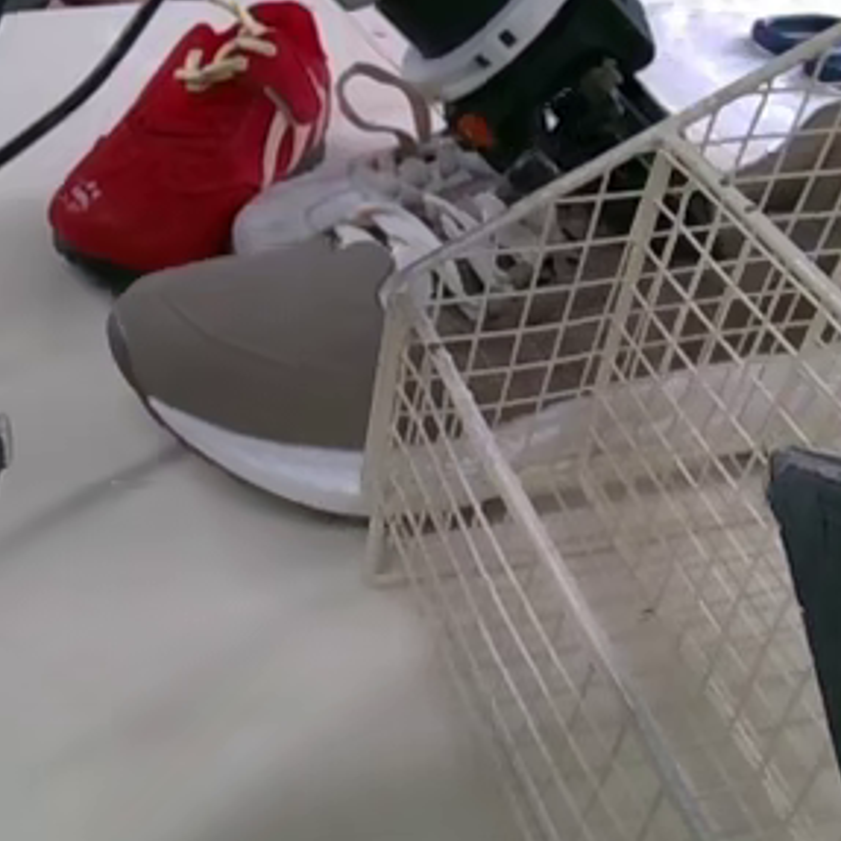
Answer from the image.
the shoe at pixel (230, 118) depth (from camera) = 17.3 inches.
grip width for the shoe at pixel (230, 118) = 2.4 inches.
